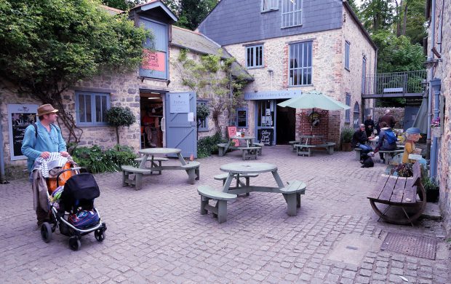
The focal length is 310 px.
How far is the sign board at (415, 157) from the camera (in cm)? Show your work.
Opposite edges: (408, 156), (422, 157)
True size ≈ 26.4 cm
Apparent size = √((422 − 408)² + (157 − 156)²) = 14 px
Depth = focal length × true size ÷ apparent size = 310 × 26.4 ÷ 14 = 584.6 cm
